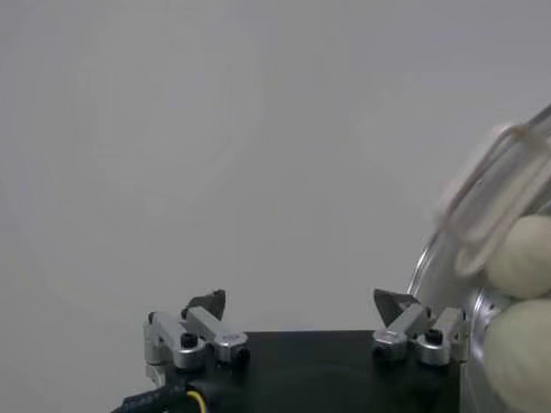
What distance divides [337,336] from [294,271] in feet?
1.36

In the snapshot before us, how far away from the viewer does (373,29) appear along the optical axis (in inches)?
22.48

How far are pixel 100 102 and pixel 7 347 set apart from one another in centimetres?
42.7

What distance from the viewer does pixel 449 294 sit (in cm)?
34.6

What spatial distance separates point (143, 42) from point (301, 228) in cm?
38.3

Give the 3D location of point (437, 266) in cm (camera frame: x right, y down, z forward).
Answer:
(15.9, 5.9, 35.8)

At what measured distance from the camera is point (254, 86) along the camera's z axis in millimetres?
579

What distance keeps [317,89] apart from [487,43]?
0.28 meters

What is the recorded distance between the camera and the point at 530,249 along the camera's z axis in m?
0.30

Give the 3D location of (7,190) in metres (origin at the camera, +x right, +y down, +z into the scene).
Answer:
(-0.429, -0.026, 0.591)

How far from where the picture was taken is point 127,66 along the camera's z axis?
0.58 metres

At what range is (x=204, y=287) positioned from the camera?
0.59 metres

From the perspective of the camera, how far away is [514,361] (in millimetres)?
195

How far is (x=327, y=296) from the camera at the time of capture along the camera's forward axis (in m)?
0.59

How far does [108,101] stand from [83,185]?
13.9cm

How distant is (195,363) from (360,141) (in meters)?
0.49

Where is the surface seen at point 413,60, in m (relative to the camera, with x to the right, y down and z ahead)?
(0.215, -0.228, 0.571)

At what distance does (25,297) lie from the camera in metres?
0.60
